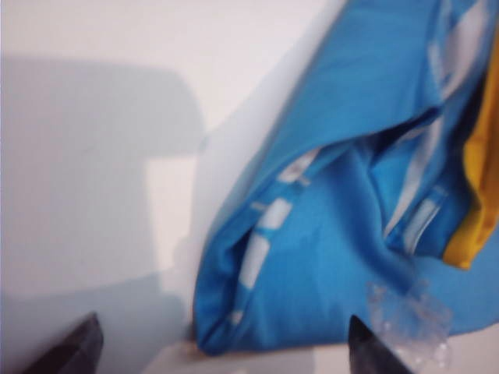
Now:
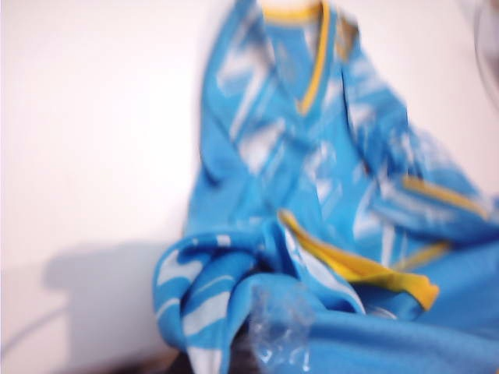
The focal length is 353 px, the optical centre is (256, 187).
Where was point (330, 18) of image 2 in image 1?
out of view
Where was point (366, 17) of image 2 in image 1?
out of view
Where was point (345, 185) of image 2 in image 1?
out of view
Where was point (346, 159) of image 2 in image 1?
out of view
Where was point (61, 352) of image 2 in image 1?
out of view
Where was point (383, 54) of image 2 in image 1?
out of view
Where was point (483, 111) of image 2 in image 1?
out of view
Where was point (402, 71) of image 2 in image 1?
out of view
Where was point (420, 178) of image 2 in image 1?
out of view
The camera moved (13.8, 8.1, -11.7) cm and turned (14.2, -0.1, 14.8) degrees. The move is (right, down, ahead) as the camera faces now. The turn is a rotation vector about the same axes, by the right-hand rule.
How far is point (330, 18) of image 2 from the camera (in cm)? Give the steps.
Match in image 1: out of view, so can't triangulate
Depth by eye ≈ 41.0 cm
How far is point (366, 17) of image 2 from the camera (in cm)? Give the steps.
Match in image 1: out of view, so can't triangulate
Depth by eye ≈ 47.8 cm
